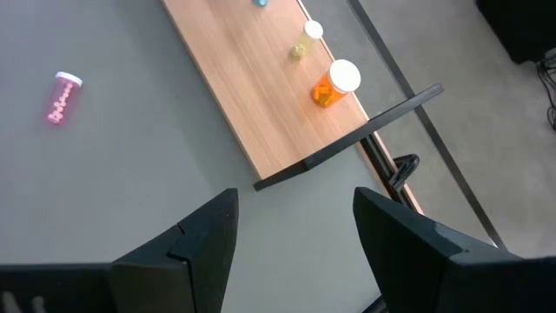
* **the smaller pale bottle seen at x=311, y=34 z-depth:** 0.368 meters
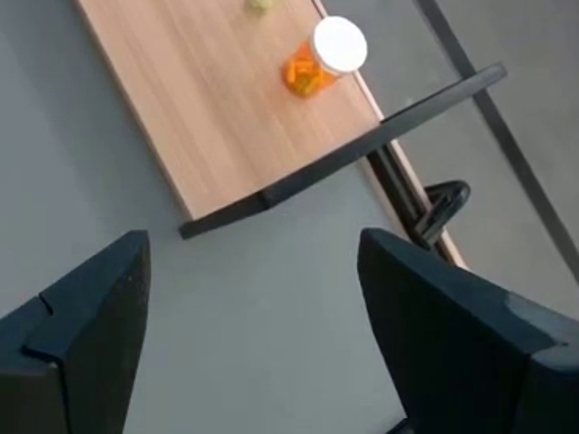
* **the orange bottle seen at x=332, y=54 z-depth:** 0.377 meters
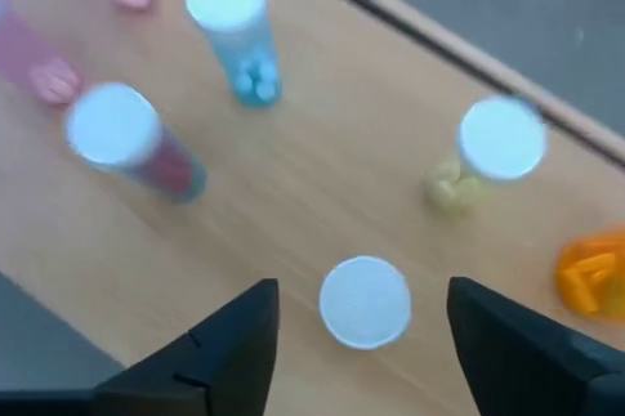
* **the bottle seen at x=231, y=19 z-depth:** 0.133 meters
